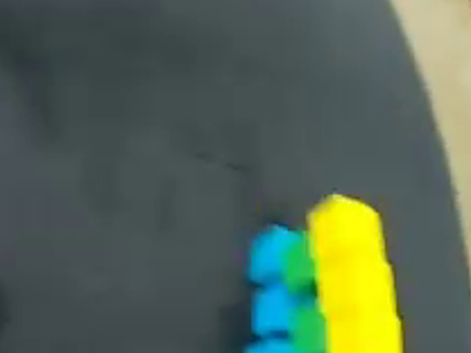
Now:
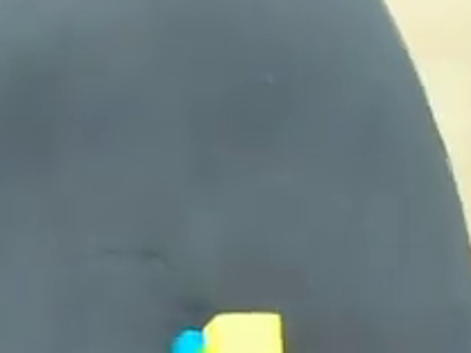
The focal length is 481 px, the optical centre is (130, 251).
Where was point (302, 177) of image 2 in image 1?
[342, 138]
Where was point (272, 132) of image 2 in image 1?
[320, 98]
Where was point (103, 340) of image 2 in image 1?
[189, 226]
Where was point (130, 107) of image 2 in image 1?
[211, 46]
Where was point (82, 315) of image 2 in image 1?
[172, 201]
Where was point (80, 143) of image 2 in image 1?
[170, 62]
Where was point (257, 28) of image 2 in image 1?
[308, 16]
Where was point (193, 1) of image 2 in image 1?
out of view
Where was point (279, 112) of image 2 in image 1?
[325, 84]
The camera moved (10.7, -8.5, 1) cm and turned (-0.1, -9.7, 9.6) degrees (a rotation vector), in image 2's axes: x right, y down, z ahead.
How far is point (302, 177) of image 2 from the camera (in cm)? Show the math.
Same point in image 1: (342, 138)
Lens distortion: too large to triangulate
Depth ≈ 36.2 cm
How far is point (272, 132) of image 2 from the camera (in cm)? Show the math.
Same point in image 1: (320, 98)
Lens distortion: too large to triangulate
Depth ≈ 37.6 cm
